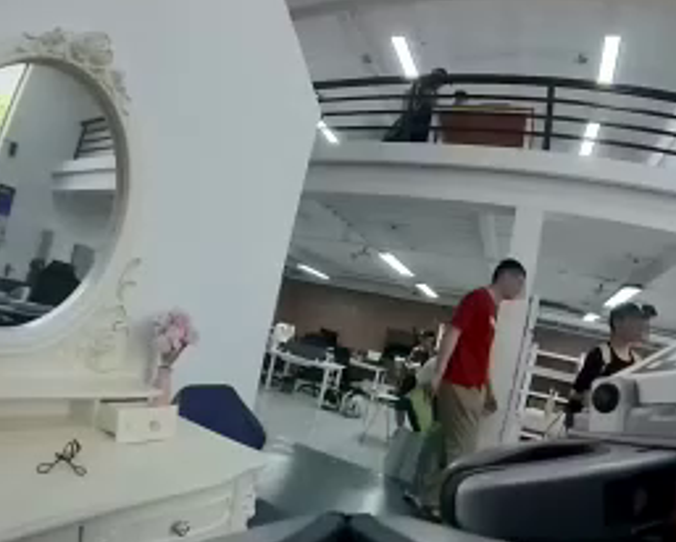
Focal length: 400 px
Relative to the camera, the curler at x=64, y=459 sits at a depth of 0.58 metres.
The point at x=395, y=485 sits 2.94 metres from the camera.
The camera sees the point at x=348, y=495 at a depth of 2.54 metres.
The range from the camera to the point at x=443, y=198 is 3.38 metres.
The distance between the lens and the point at x=477, y=17 is 4.36 metres.
The distance between the camera and the point at x=32, y=117 comes out to 0.73 metres.
